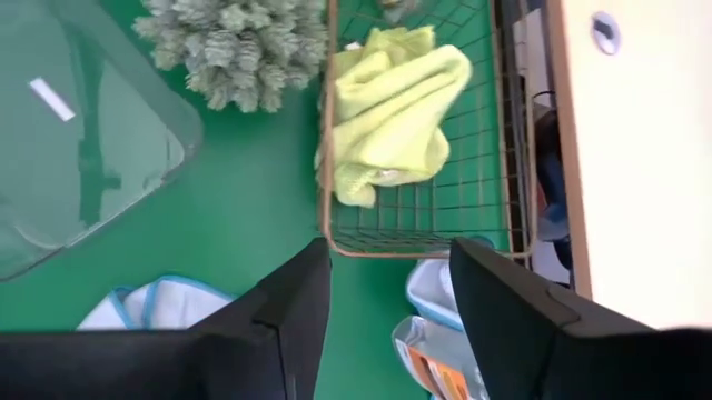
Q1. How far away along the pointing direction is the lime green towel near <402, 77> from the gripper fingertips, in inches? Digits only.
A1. 9.5

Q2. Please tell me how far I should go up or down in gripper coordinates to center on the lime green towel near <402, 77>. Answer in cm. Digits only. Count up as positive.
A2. 4.7

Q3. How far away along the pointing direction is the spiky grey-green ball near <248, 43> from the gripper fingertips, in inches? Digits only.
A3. 7.7

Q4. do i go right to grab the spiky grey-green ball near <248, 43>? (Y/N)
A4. N

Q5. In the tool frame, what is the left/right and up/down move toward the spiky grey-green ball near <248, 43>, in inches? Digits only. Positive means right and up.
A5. (-3.6, 2.8)

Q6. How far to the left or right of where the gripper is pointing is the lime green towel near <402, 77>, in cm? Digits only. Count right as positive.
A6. 3.0

